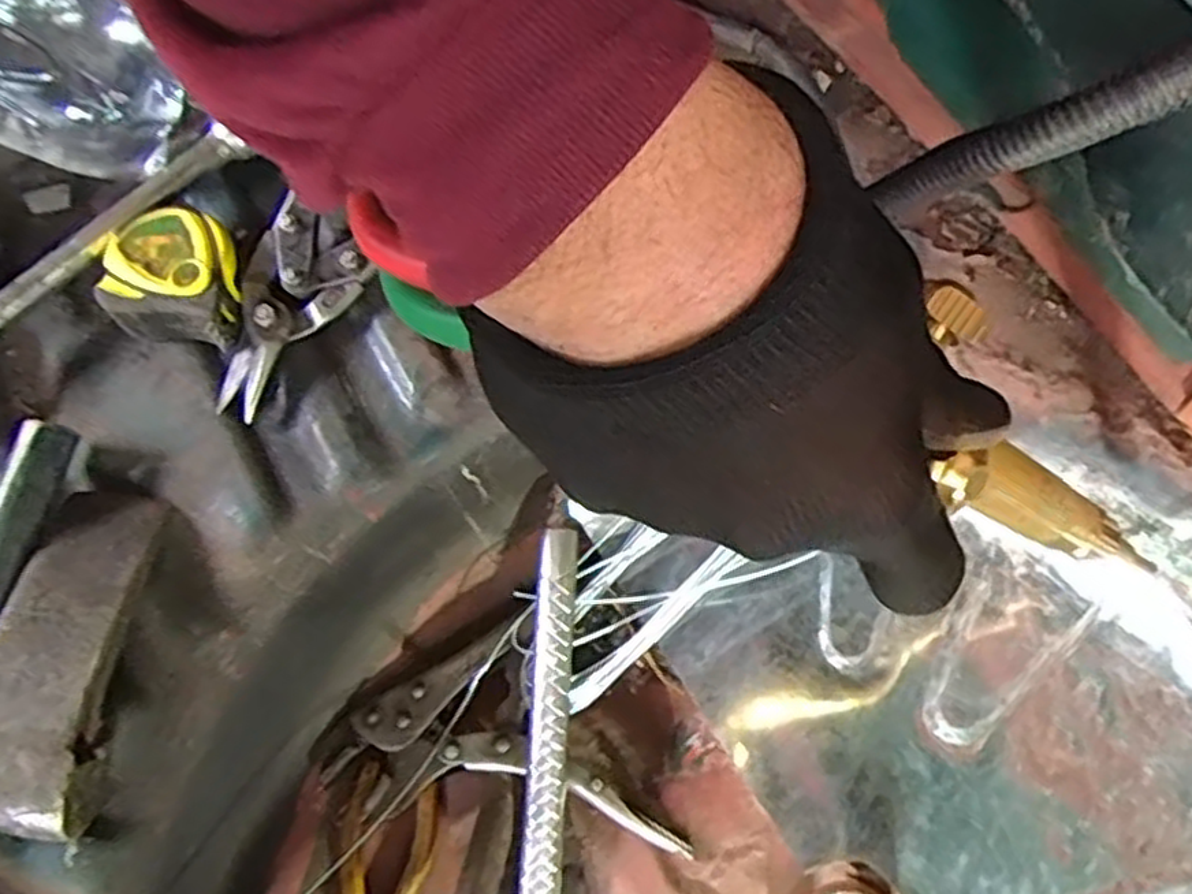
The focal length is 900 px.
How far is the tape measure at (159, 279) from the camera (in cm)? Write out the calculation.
Edges: (94, 293), (241, 294)
Actual span: about 7.8 cm
Apparent span = sqrt((241 - 94)^2 + (294 - 293)^2) = 147 px
Depth = focal length * actual span / apparent span = 900 * 7.8 / 147 = 47.8 cm
